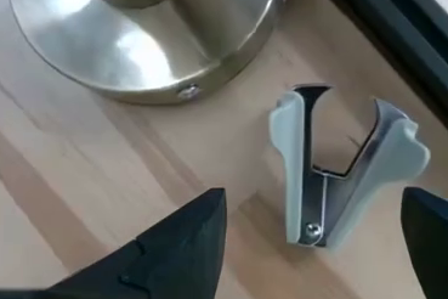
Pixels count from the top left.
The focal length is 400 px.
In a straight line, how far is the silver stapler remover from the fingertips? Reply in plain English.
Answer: That's about 0.019 metres.
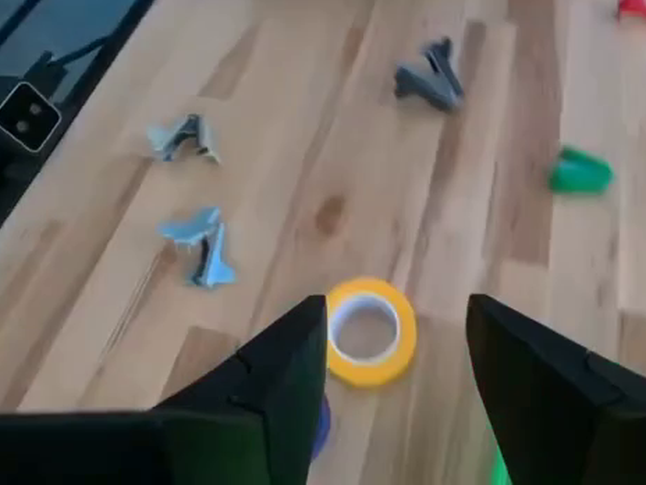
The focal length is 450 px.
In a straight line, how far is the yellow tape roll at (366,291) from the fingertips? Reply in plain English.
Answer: That's about 0.168 metres.
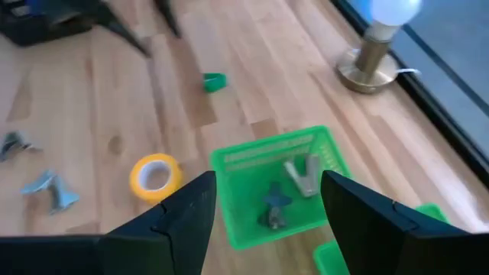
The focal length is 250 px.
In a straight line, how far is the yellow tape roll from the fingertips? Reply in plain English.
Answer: That's about 0.251 metres.
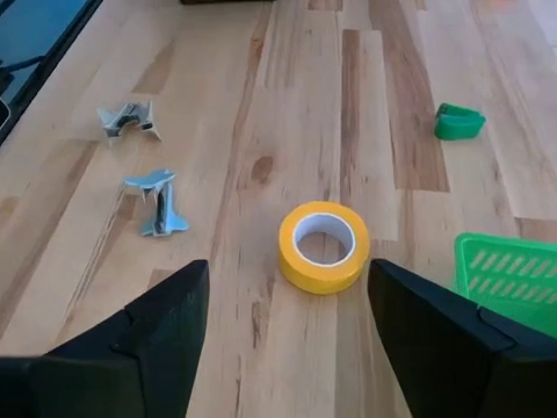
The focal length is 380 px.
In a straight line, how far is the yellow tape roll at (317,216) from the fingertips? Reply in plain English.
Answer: That's about 0.163 metres.
